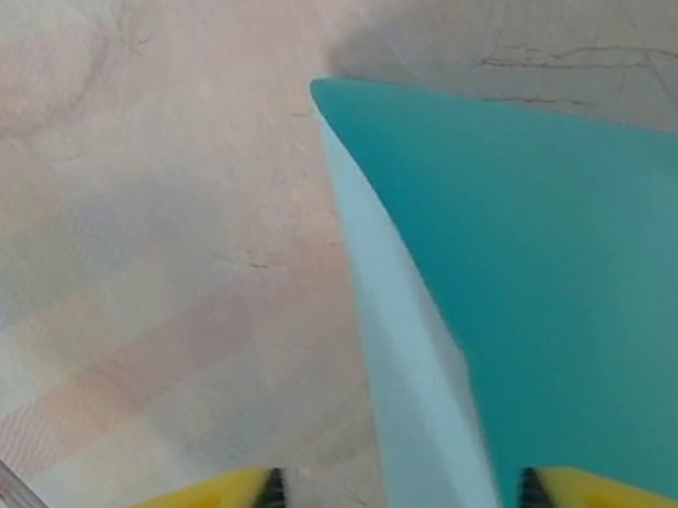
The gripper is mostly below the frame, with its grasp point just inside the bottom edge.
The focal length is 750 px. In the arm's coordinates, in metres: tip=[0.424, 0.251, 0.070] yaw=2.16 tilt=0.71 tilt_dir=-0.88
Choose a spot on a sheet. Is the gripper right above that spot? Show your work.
Sheet: pixel (627, 277)
Spot straight below the gripper: (610, 301)
Gap right in the picture ≈ 0.002 m
Gap up in the picture ≈ 0.006 m
Picture right, in the arm's axes = (cos(yaw), sin(yaw)) = (cos(2.16), sin(2.16)) = (-0.556, 0.831)
Picture up, in the arm's axes = (-sin(yaw), cos(yaw)) = (-0.831, -0.556)
Move = gap right × picture right + gap up × picture up = 0.002 × (-0.556, 0.831) + 0.006 × (-0.831, -0.556) = (-0.006, -0.002) m
New position = tip + move = (0.424, 0.251) + (-0.006, -0.002) = (0.418, 0.249) m
Length of the move = √((-0.006)² + (-0.002)²) = 0.006 m
Lined up (within 0.02 m)? 0.006 < 0.02, so yes
